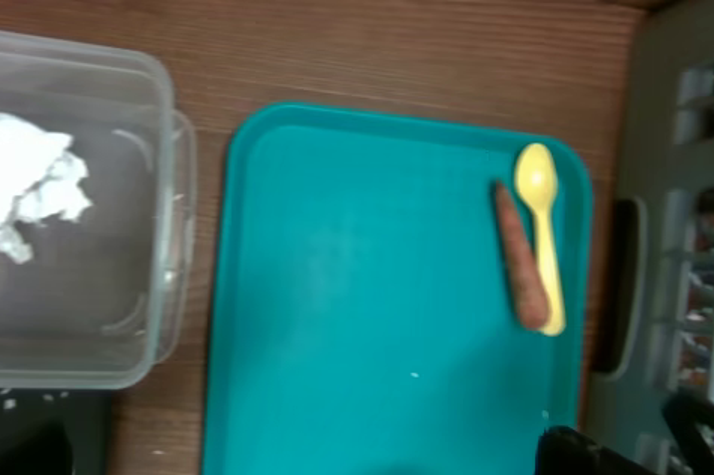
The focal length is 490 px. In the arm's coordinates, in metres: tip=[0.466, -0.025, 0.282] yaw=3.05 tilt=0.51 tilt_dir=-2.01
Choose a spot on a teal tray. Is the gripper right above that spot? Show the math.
Teal tray: pixel (388, 396)
Going straight down, the gripper lands at: (233, 322)
Gap right in the picture ≈ 0.124 m
Gap up in the picture ≈ -0.060 m
Picture right, in the arm's axes = (cos(yaw), sin(yaw)) = (cos(3.05), sin(3.05)) = (-0.996, 0.091)
Picture up, in the arm's axes = (-sin(yaw), cos(yaw)) = (-0.091, -0.996)
Move = gap right * picture right + gap up * picture up = 0.124 * (-0.996, 0.091) + (-0.060) * (-0.091, -0.996) = (-0.118, 0.071) m
Goal = tip + move = (0.466, -0.025) + (-0.118, 0.071) = (0.348, 0.046) m
Length of the move = sqrt((-0.118)^2 + 0.071^2) = 0.138 m
Lined up (within 0.02 m)? 0.138 >= 0.02, so no
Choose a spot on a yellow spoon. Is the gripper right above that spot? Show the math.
Yellow spoon: pixel (535, 175)
Going straight down, the gripper lands at: (233, 322)
Gap right in the picture ≈ 0.244 m
Gap up in the picture ≈ 0.121 m
Picture right, in the arm's axes = (cos(yaw), sin(yaw)) = (cos(3.05), sin(3.05)) = (-0.996, 0.091)
Picture up, in the arm's axes = (-sin(yaw), cos(yaw)) = (-0.091, -0.996)
Move = gap right * picture right + gap up * picture up = 0.244 * (-0.996, 0.091) + 0.121 * (-0.091, -0.996) = (-0.254, -0.098) m
Goal = tip + move = (0.466, -0.025) + (-0.254, -0.098) = (0.212, -0.123) m
Length of the move = sqrt((-0.254)^2 + (-0.098)^2) = 0.272 m
Lined up (within 0.02 m)? 0.272 >= 0.02, so no
